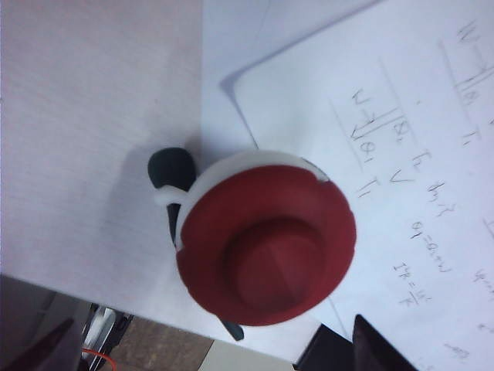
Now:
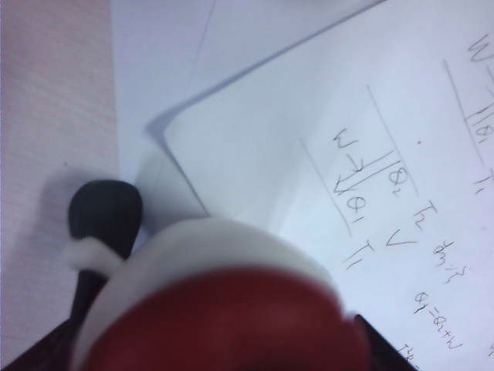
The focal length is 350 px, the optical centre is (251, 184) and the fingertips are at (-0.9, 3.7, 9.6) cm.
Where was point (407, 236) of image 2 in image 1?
[407, 176]
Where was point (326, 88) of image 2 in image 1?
[348, 58]
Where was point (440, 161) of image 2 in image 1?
[435, 118]
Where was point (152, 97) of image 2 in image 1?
[226, 61]
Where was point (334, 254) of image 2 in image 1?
[349, 185]
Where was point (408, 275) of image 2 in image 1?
[407, 207]
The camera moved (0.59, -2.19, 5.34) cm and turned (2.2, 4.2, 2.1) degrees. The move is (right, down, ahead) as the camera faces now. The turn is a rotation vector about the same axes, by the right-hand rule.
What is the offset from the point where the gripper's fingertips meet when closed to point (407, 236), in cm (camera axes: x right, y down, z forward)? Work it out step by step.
In image 1: (407, 176)
Lens distortion: small
Without the rotation = (407, 176) rotated by (-2.2, -4.2, -2.1) degrees = (377, 184)
Shift in y = 184 - 236 = -52 px
Pixels from centre = 184 - 184 = 0 px
Depth = (focal length * move down - pixels from centre * move ahead) / shift = (350 * (-2.19) - 0 * 5.34) / (-52) = (-766.5 - 0) / (-52) = -766.5 / (-52) = 14.7 cm
Right of the camera = (x - centre x) * depth / focal length = (407 - 251) * 14.7 / 350 = 6.6 cm
Down from the camera = (y - centre y) * depth / focal length = (236 - 184) * 14.7 / 350 = 2.2 cm
From the fingertips = (right, down, depth) - fingertips = (6.6, 2.2, 14.7) - (-0.9, 3.7, 9.6) = (7.5, -1.5, 5.1) cm
Between the fingers? no
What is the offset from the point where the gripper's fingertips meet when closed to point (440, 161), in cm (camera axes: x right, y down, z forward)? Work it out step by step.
In image 1: (435, 118)
Lens distortion: small
Without the rotation = (435, 118) rotated by (-2.2, -4.2, -2.1) degrees = (400, 128)
Shift in x = 400 - 440 = -40 px
Pixels from centre = 400 - 251 = 149 px
Depth = (focal length * move right - pixels from centre * move ahead) / shift = (350 * 0.59 - 149 * 5.34) / (-40) = (206.5 - 795.66) / (-40) = -589.16 / (-40) = 14.7 cm
Right of the camera = (x - centre x) * depth / focal length = (440 - 251) * 14.7 / 350 = 7.9 cm
Down from the camera = (y - centre y) * depth / focal length = (161 - 184) * 14.7 / 350 = -1.0 cm
From the fingertips = (right, down, depth) - fingertips = (7.9, -1.0, 14.7) - (-0.9, 3.7, 9.6) = (8.8, -4.7, 5.1) cm
Between the fingers? no
